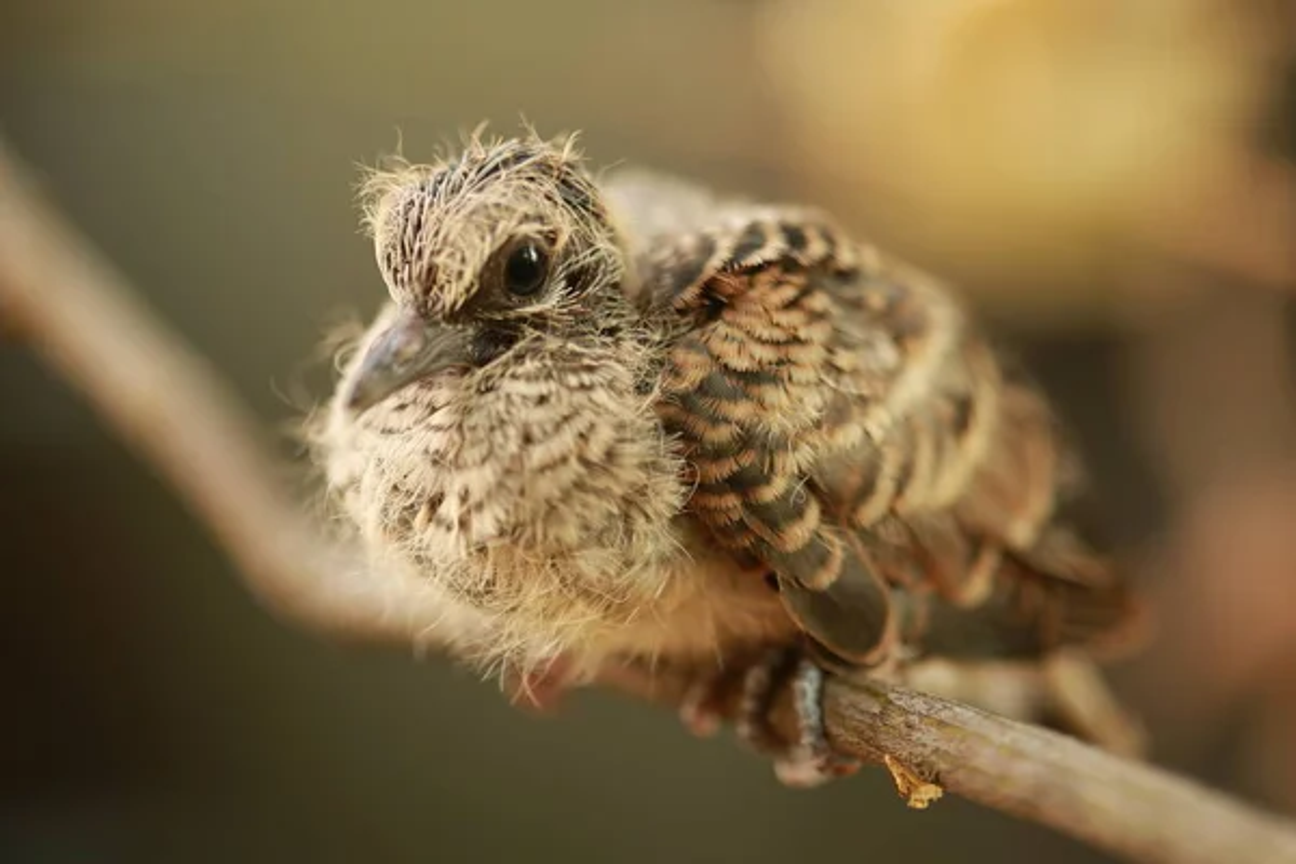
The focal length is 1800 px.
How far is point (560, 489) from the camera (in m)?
0.16
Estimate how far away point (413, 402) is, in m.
0.16
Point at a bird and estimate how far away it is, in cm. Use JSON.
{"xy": [705, 452], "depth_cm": 15.8}
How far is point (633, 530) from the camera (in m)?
0.16
